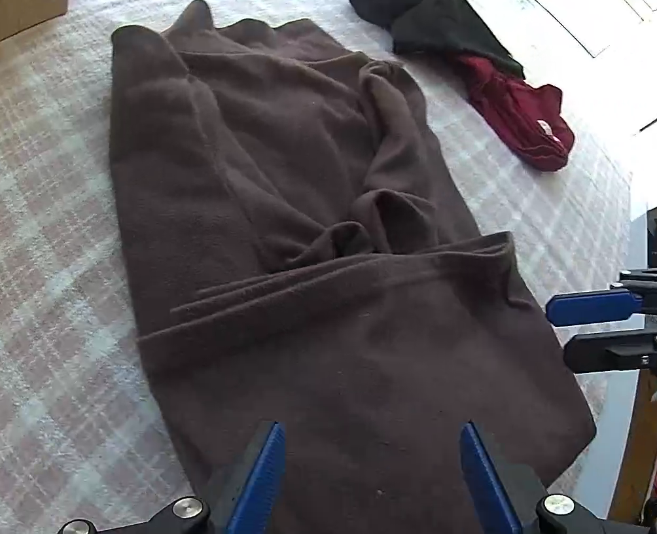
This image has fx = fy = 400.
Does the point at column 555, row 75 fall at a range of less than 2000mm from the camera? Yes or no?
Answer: yes
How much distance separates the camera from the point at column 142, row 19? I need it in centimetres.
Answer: about 30.4cm
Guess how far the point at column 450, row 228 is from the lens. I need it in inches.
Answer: about 12.9in
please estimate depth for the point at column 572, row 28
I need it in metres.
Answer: about 1.127m
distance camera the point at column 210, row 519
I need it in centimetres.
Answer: about 7.1cm
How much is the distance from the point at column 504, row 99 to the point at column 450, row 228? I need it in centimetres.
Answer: about 23.1cm
